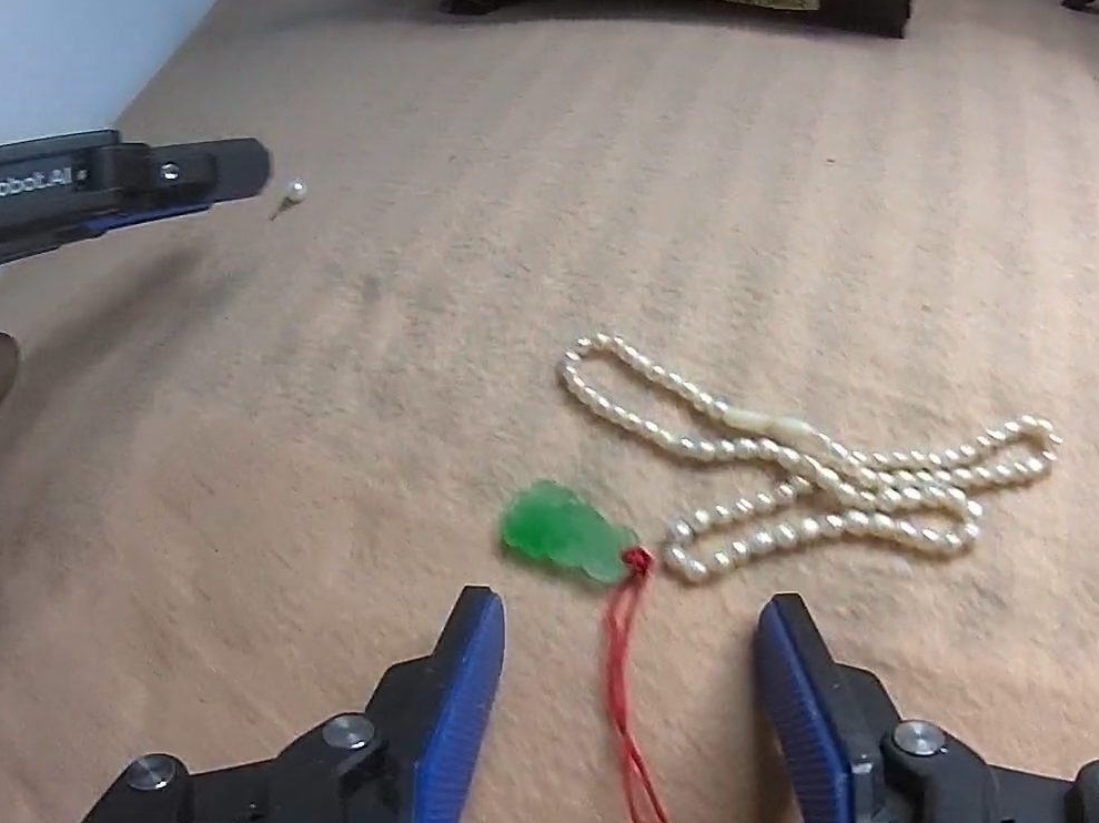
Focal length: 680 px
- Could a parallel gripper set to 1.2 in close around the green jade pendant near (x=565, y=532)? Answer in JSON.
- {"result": true}
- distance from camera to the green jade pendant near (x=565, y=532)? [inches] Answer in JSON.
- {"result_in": 5.5}
